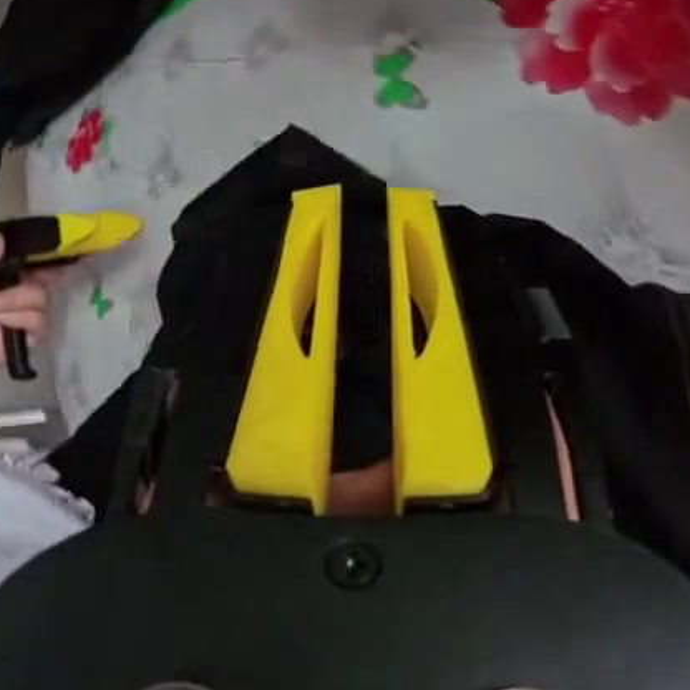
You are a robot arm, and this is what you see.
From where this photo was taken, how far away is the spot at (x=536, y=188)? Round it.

roughly 22 centimeters

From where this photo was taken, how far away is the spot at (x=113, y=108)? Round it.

roughly 44 centimeters

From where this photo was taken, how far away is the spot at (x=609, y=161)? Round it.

roughly 20 centimeters

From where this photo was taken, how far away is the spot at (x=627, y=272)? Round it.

roughly 20 centimeters

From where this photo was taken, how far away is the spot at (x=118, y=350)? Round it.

roughly 40 centimeters

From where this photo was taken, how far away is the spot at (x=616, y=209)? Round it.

roughly 20 centimeters

